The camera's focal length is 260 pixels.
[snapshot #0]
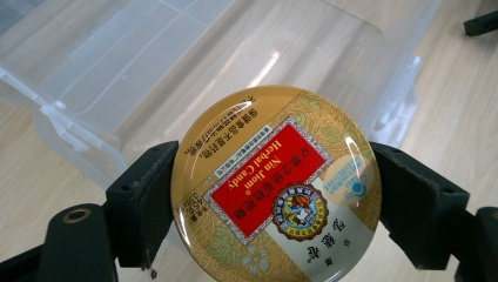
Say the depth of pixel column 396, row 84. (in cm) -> 17.1 centimeters.
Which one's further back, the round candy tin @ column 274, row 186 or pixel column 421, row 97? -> Pixel column 421, row 97.
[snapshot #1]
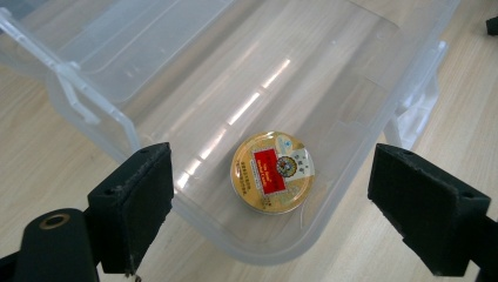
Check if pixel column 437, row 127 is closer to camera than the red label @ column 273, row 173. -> No.
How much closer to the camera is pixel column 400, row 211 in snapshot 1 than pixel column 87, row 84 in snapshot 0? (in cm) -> 19.7 centimeters.
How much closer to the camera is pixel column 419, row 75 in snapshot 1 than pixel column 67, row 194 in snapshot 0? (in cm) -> 7.9 centimeters.
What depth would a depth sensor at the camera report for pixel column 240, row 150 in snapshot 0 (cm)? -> 8.1 centimeters.
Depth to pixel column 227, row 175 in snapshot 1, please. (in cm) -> 23.7 centimeters.
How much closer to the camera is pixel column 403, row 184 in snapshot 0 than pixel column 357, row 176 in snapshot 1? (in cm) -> 16.2 centimeters.
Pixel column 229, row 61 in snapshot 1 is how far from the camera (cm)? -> 28.5 centimeters.
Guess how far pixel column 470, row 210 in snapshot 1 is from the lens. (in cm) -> 6.3 centimeters.
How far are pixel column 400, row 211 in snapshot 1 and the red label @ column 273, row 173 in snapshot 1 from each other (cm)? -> 13.3 centimeters.
